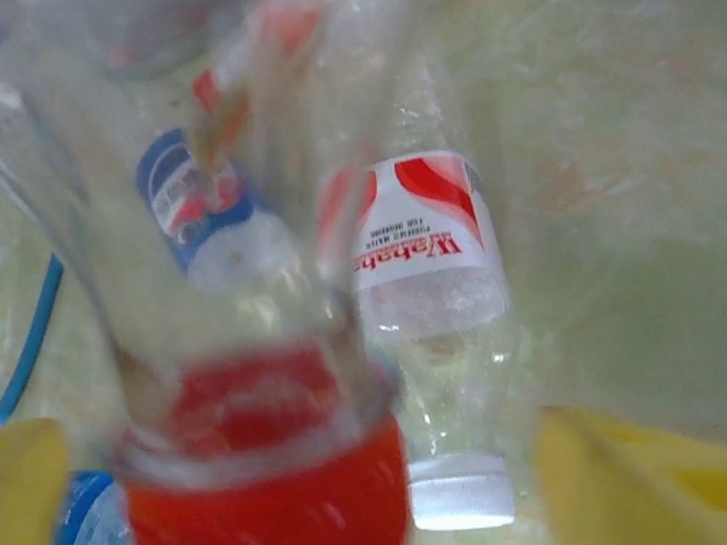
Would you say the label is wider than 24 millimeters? yes
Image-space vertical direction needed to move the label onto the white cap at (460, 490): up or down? down
